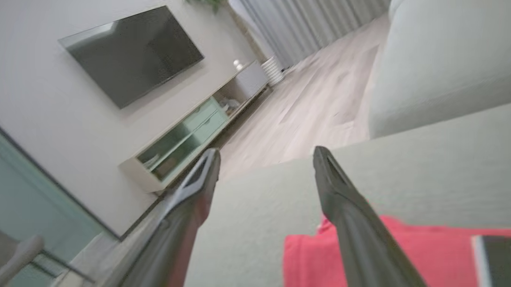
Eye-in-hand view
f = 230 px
Which way should the camera pan to bring the wall-mounted television to the centre of the view, right or left?
left
A puck slides from the wall-mounted television horizontally toward the left border of the image. Will it go over the image's central vertical line?
no
Was the camera aimed too far right to have the garment at 461,257 centred?
no
